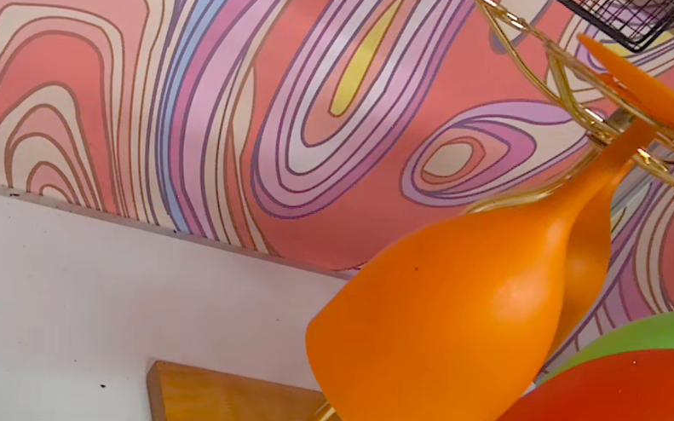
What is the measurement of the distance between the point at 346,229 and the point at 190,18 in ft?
1.190

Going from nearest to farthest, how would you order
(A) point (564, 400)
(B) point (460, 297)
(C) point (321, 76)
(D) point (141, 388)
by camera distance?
(B) point (460, 297)
(A) point (564, 400)
(D) point (141, 388)
(C) point (321, 76)

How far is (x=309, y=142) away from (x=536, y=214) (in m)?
0.428

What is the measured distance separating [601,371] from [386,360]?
0.105 metres

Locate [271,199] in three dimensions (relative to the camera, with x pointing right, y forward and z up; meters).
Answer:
(-0.081, 0.700, 0.012)

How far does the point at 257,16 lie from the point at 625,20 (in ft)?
1.456

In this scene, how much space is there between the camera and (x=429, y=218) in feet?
2.795

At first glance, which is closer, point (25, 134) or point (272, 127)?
point (25, 134)

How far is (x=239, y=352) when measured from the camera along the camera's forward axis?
54.4 cm

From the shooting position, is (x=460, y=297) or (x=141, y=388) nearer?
(x=460, y=297)

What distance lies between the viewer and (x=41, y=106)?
0.488 m

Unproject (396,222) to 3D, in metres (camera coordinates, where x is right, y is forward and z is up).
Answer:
(0.069, 0.825, -0.013)

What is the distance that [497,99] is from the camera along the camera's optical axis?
770 millimetres

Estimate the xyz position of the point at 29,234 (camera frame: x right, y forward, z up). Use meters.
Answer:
(-0.274, 0.467, -0.023)

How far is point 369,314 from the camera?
276 millimetres

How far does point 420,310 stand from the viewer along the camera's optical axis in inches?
10.43

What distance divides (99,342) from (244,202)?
27.8 centimetres

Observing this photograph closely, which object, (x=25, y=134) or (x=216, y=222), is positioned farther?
(x=216, y=222)

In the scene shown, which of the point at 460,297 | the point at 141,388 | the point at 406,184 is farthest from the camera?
the point at 406,184

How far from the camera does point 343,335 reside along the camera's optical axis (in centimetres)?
28.1

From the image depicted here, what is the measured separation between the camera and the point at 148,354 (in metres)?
0.465

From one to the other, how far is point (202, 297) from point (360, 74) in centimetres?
28.3

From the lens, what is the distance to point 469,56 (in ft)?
2.326
